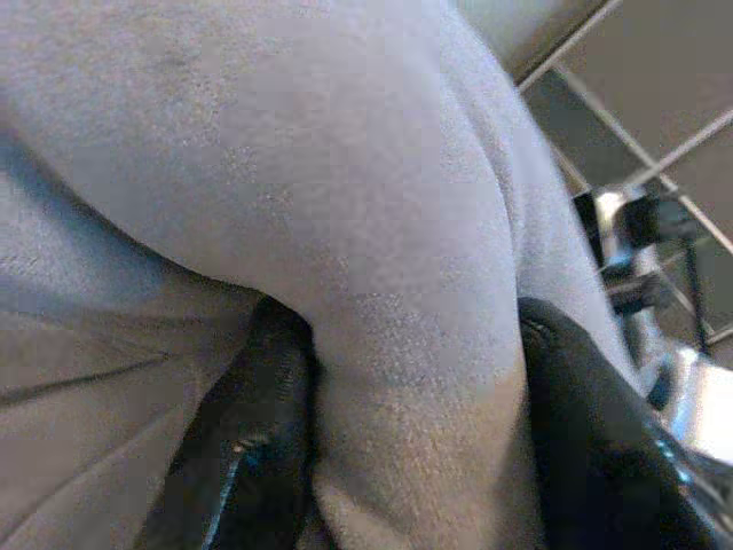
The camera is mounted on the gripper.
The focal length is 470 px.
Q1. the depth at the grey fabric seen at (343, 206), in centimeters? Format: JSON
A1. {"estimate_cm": 6}

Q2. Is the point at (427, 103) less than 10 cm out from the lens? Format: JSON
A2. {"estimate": true}

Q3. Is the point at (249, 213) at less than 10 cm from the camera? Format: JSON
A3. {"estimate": true}

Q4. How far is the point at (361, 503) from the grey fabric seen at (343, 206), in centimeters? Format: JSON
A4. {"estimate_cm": 4}

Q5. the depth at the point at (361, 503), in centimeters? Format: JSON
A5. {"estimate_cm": 7}

